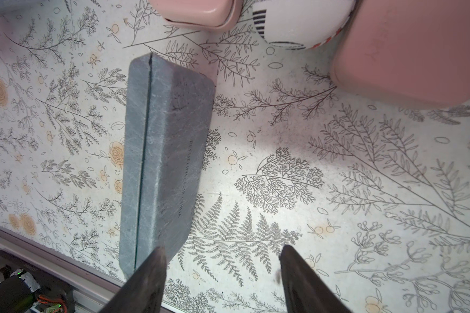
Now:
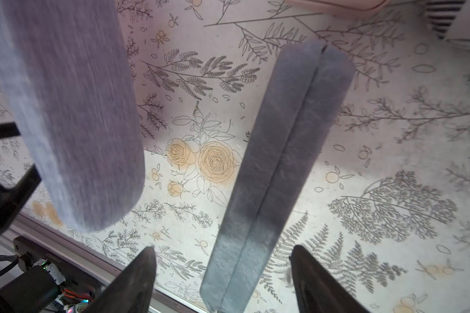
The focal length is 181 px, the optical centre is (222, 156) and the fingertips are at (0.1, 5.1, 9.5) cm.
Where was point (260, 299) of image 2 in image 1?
[200, 280]
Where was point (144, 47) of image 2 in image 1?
[82, 69]
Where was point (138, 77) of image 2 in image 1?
[81, 93]
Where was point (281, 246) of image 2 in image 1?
[207, 227]
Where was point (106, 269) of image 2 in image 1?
[75, 272]
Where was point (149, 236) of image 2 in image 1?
[106, 234]
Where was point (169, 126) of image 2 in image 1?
[108, 132]
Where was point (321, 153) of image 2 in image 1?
[221, 141]
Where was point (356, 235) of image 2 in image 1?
[260, 208]
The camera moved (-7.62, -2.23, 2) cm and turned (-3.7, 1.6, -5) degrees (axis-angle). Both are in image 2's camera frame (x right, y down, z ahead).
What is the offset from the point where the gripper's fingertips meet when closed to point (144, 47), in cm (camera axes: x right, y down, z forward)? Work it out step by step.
In image 1: (82, 69)
Lens distortion: small
With the camera's turn undone = (82, 69) rotated by (3.7, -1.6, 5) degrees = (78, 39)
Parallax in x = 78 - 144 = -66 px
Pixels from centre = 78 - 222 = -144 px
Depth = (focal length * move right - pixels from centre * move ahead) / parallax = (181 * (-7.62) - (-144) * 2) / (-66) = (-1379.22 - (-288)) / (-66) = -1091.22 / (-66) = 16.5 cm
Right of the camera ≈ -7.1 cm
Down from the camera ≈ -9.3 cm
From the fingertips = (right, down, depth) - fingertips = (-7.1, -9.3, 16.5) - (0.1, 5.1, 9.5) = (-7.2, -14.4, 7.0) cm
Between the fingers? no
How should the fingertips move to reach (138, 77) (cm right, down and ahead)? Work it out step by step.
In image 1: (81, 93)
Lens distortion: small
With the camera's turn undone = (81, 93) rotated by (3.7, -1.6, 5) degrees = (76, 65)
Parallax in x = 76 - 138 = -62 px
Pixels from centre = 76 - 222 = -146 px
Depth = (focal length * move right - pixels from centre * move ahead) / parallax = (181 * (-7.62) - (-146) * 2) / (-62) = (-1379.22 - (-292)) / (-62) = -1087.22 / (-62) = 17.5 cm
Right of the camera ≈ -8.2 cm
Down from the camera ≈ -7.2 cm
From the fingertips = (right, down, depth) - fingertips = (-8.2, -7.2, 17.5) - (0.1, 5.1, 9.5) = (-8.3, -12.3, 8.0) cm
Between the fingers? no
